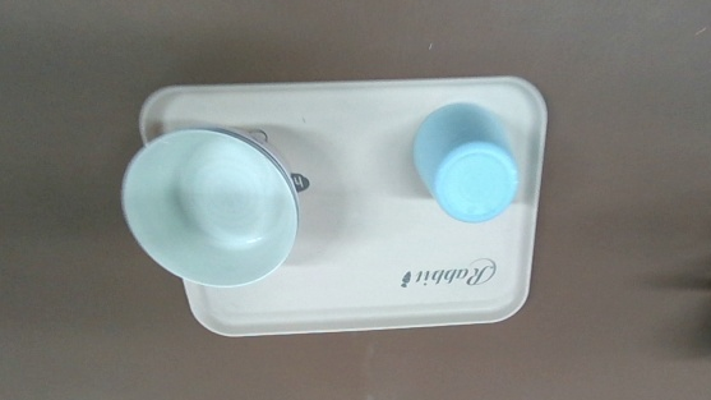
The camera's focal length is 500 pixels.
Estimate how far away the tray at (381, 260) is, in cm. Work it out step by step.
Real size ≈ 22.3 cm
Edge pixels: (342, 82), (349, 330)
Size in pixels = √((349 − 342)² + (330 − 82)²) = 248 px
Depth = focal length × real size / size in pixels = 500 × 22.3 / 248 = 45.0 cm
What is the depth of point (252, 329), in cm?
46.6
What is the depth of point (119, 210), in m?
0.405
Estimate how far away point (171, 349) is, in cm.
47.5
